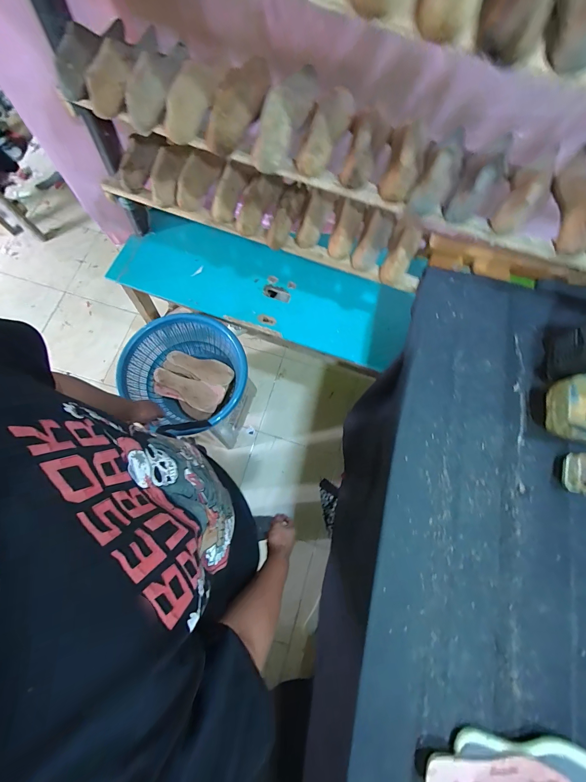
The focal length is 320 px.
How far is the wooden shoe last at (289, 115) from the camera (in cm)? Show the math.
Endpoints: (305, 69), (261, 173)
Actual span ≈ 21.5 cm
Span in pixels = sqrt((305 - 261)^2 + (173 - 69)^2) = 113 px
Depth = focal length * actual span / span in pixels = 320 * 21.5 / 113 = 60.9 cm
